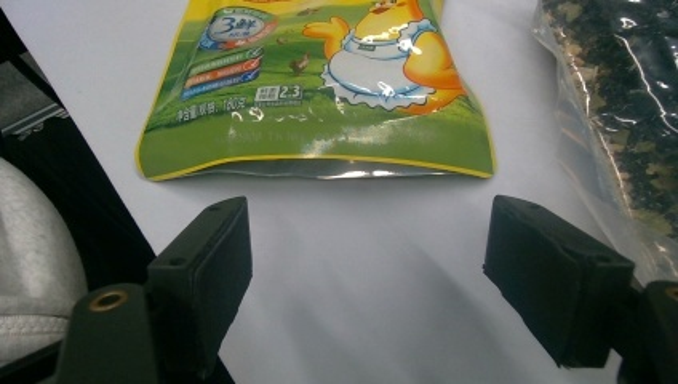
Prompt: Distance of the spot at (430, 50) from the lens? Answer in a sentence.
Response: Seen from the camera, the spot at (430, 50) lies at a depth of 0.142 meters.

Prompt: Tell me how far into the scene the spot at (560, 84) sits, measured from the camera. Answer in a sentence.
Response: Seen from the camera, the spot at (560, 84) lies at a depth of 0.144 meters.

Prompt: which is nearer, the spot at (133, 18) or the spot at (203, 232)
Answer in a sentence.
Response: Of the spot at (133, 18) and the spot at (203, 232), nearest the camera position is the spot at (203, 232).

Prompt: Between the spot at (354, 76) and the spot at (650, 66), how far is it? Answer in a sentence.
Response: The spot at (650, 66) and the spot at (354, 76) sit about 0.107 meters from each other.

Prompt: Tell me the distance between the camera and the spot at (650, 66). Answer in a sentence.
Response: The spot at (650, 66) has a depth from the camera of 0.125 meters.

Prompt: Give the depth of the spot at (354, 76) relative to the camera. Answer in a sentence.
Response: The spot at (354, 76) has a depth from the camera of 0.136 meters.

